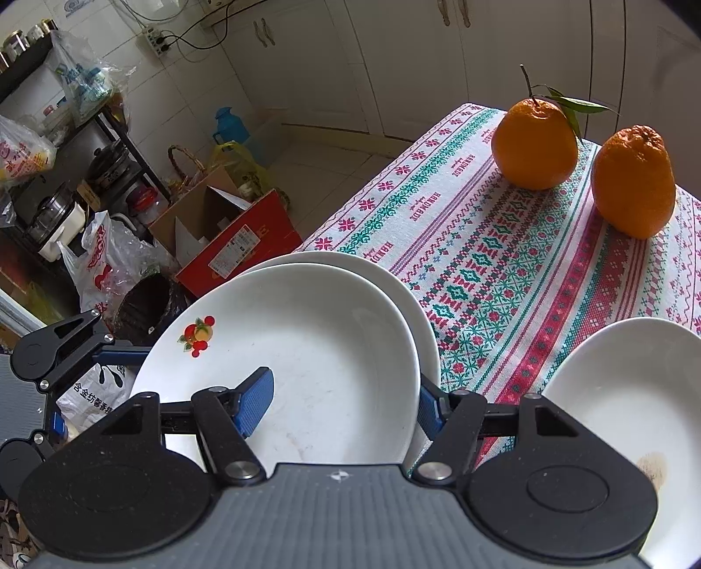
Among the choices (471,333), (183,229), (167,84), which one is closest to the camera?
(471,333)

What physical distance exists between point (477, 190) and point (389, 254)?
0.105 m

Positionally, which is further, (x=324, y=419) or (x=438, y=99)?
(x=438, y=99)

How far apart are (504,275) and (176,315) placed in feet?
2.466

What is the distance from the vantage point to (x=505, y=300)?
0.199m

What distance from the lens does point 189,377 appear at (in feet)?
0.586

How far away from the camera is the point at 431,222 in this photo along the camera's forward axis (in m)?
0.254

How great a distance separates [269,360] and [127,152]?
4.495 ft

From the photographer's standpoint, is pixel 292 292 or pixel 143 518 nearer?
pixel 143 518

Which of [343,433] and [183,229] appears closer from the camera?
[343,433]

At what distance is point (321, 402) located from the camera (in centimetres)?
15.9

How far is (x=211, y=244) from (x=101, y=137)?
105.1 centimetres

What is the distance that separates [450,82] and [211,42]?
1.191 metres

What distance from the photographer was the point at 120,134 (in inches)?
34.86

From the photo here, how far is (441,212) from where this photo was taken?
0.256 m

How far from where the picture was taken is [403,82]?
89.6 cm

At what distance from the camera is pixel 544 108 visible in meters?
0.185

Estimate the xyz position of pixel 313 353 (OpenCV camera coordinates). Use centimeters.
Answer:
(-1.4, 2.8, 17.3)

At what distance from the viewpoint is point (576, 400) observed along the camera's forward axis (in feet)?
0.461

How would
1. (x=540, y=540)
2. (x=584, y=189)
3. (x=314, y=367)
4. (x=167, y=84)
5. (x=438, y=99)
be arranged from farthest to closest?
(x=167, y=84)
(x=438, y=99)
(x=584, y=189)
(x=314, y=367)
(x=540, y=540)

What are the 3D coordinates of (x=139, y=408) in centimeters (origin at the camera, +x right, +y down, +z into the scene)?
(-5.7, 3.1, 7.7)

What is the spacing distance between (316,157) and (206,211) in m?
0.694

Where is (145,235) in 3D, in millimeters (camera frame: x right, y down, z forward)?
(-776, -261, 1129)
